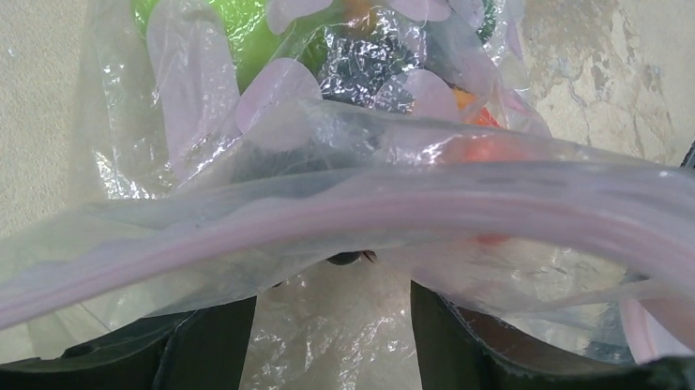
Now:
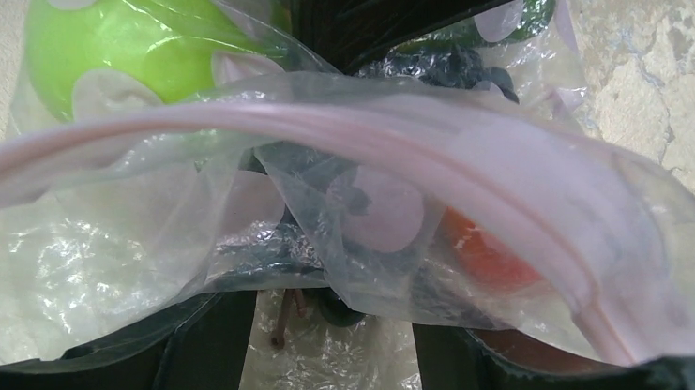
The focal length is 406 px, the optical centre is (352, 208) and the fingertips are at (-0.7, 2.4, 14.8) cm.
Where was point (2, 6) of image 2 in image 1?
out of view
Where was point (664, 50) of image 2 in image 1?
[588, 80]
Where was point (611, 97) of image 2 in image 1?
[548, 107]
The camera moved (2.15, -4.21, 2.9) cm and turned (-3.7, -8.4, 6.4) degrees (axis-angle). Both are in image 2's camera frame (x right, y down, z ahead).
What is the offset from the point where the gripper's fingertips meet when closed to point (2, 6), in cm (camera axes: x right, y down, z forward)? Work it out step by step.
In image 1: out of view, so can't triangulate
Depth by eye ~ 17.0 cm
Right of the camera ~ -14.8 cm
Down from the camera ~ -8.6 cm
Offset = (right, down, depth) - fingertips = (-14.8, -8.6, 17.0) - (-0.7, 2.4, 14.8) = (-14.1, -11.0, 2.2) cm
Between the fingers? no
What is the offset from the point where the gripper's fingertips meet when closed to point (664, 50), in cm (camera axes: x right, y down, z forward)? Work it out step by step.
In image 1: (588, 80)
Lens distortion: small
Corrected for the turn = (588, 80) rotated by (3.7, 8.4, -6.4) degrees = (663, 3)
Disparity in y = 3 - 50 = -47 px
Pixels from centre = 3 - 208 = -205 px
Depth = (focal length * move down - pixels from centre * move ahead) / disparity = (406 * (-4.21) - (-205) * 2.9) / (-47) = (-1709.26 - (-594.5)) / (-47) = -1114.76 / (-47) = 23.7 cm
Right of the camera ~ 18.5 cm
Down from the camera ~ -9.4 cm
Offset = (right, down, depth) - fingertips = (18.5, -9.4, 23.7) - (-0.7, 2.4, 14.8) = (19.2, -11.8, 8.9) cm
Between the fingers? no
